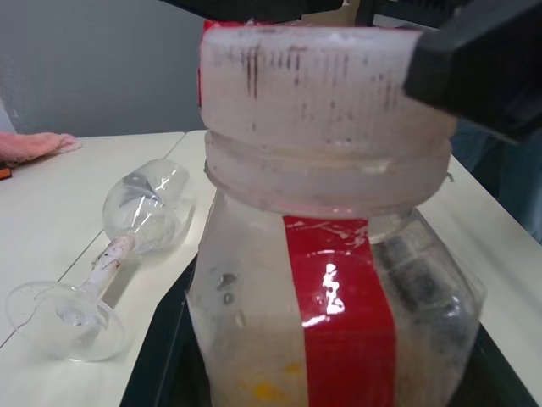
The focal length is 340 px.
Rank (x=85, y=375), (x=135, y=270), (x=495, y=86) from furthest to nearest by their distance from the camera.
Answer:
(x=135, y=270) → (x=85, y=375) → (x=495, y=86)

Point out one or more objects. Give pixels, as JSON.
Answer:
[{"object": "wine glass", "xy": [127, 233]}]

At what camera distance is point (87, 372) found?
205 millimetres

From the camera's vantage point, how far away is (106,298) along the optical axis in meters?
0.257

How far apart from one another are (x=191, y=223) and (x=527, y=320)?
27.9cm

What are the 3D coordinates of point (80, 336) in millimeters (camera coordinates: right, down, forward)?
(-129, 86, 224)

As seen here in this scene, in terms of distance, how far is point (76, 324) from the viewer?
0.733 feet

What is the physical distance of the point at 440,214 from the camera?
32.2 cm

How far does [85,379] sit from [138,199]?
15.4cm

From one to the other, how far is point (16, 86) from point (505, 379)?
887 mm

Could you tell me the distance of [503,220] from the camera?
12.06 inches

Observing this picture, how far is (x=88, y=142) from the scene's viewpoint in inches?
24.32

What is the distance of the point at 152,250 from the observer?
0.999ft

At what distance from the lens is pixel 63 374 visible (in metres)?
0.206

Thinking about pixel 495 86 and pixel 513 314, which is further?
pixel 513 314

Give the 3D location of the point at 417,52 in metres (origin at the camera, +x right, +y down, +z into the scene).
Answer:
(0.017, -0.019, 0.040)

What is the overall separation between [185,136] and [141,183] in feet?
0.959

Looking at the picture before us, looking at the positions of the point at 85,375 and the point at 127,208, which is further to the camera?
the point at 127,208
